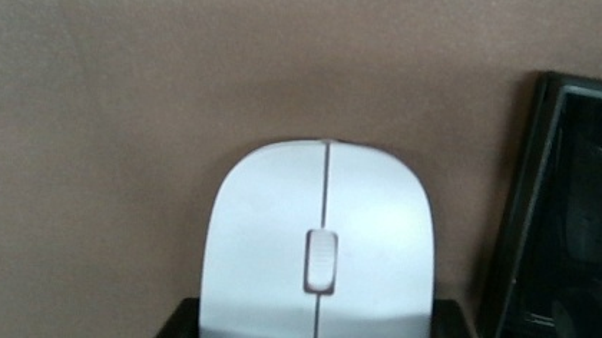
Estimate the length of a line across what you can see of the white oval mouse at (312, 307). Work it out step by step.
True size: about 5.5 cm
Endpoints: (201, 307), (430, 307)
Size in pixels = 430 - 201 = 229 px
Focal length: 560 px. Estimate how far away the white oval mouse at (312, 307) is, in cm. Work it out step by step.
Distance = focal length * true size / size in pixels = 560 * 5.5 / 229 = 13.4 cm
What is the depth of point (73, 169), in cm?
14.5
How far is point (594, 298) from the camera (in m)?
0.143
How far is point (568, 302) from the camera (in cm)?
14.3
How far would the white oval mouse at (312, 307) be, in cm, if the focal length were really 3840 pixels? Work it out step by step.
Distance = focal length * true size / size in pixels = 3840 * 5.5 / 229 = 92.2 cm
